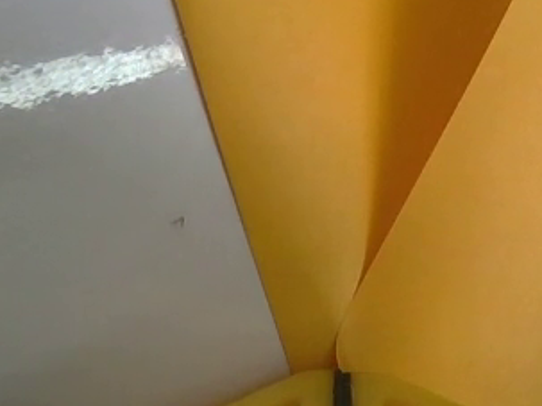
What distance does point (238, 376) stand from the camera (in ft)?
0.290

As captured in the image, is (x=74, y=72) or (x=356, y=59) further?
(x=356, y=59)

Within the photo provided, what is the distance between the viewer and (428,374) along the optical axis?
9.9 centimetres

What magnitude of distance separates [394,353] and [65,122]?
0.176 feet

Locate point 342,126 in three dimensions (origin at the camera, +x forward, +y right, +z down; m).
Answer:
(0.091, 0.009, -0.010)

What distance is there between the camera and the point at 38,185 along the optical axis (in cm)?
6.9

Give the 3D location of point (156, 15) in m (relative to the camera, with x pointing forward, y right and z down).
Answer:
(0.073, -0.012, -0.020)

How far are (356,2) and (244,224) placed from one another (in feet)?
0.105

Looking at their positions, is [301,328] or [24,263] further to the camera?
[301,328]

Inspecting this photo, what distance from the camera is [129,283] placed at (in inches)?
3.01

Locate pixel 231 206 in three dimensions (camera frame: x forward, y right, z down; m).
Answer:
(0.084, -0.004, 0.000)

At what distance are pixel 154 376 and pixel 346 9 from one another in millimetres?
49

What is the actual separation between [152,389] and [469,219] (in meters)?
0.049

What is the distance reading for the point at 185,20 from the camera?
0.075 m

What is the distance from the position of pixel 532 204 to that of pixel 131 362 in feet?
0.203

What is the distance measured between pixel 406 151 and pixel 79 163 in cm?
4.6

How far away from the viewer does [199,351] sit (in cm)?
8.4

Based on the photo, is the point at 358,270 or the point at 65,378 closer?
the point at 65,378

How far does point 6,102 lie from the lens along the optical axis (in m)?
0.065

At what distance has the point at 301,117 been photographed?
0.087 metres

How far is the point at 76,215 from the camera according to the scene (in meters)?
0.071
